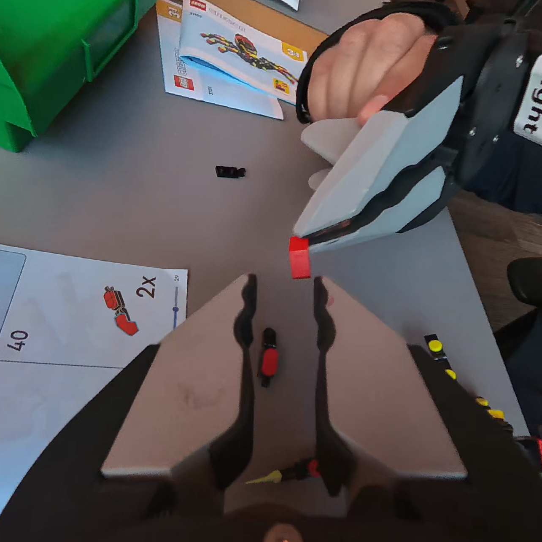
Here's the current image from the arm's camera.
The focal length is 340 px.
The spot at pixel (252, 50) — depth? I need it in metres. 0.368 m.
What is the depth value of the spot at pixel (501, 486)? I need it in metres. 0.055 m.
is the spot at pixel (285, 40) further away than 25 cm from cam Yes.
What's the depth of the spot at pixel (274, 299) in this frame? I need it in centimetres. 22.7 cm.
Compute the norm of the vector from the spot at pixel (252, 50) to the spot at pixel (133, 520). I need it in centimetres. 40.5 cm.
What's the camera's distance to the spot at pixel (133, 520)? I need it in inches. 2.1 in.
